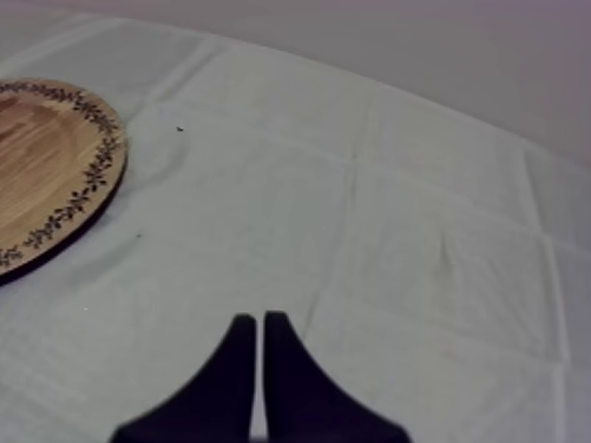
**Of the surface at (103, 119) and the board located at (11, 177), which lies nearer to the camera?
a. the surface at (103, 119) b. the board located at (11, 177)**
b

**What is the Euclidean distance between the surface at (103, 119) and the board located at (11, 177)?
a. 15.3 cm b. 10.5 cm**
b

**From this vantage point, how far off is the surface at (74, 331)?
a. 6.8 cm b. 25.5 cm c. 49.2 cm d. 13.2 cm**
b

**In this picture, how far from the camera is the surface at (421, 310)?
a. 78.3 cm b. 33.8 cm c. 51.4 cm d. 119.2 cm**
b

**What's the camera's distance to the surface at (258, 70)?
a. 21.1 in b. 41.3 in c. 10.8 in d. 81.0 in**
a

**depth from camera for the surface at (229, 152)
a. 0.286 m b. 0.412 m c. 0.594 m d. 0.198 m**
b

